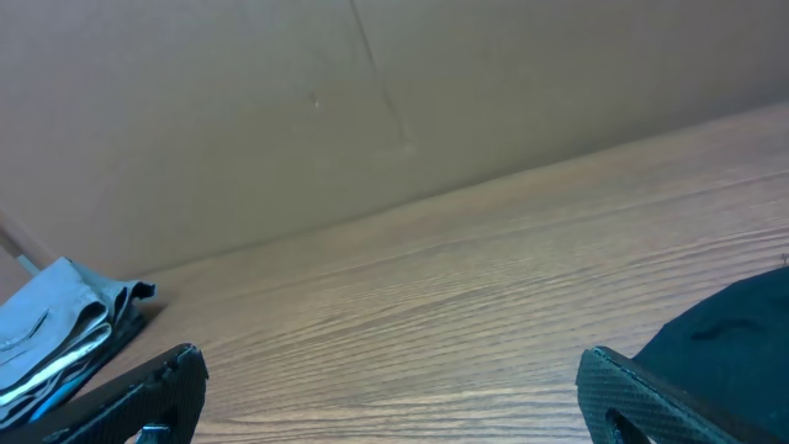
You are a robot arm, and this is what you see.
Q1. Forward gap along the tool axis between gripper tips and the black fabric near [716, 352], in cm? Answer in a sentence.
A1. It's 12.2 centimeters.

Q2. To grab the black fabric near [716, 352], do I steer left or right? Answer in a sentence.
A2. That's right.

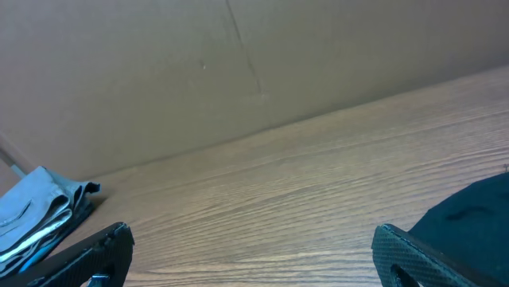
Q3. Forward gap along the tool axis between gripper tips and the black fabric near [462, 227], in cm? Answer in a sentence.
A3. It's 12.2 centimeters.

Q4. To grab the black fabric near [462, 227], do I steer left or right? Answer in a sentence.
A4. That's right.

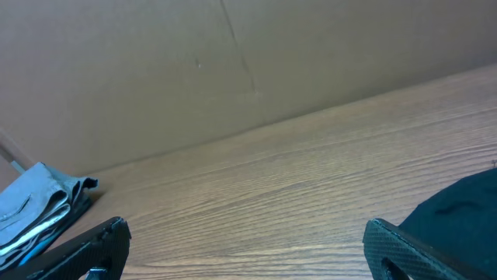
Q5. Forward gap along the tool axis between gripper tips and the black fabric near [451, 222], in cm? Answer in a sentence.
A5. It's 12.2 centimeters.

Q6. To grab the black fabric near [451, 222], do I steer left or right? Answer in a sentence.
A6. That's right.

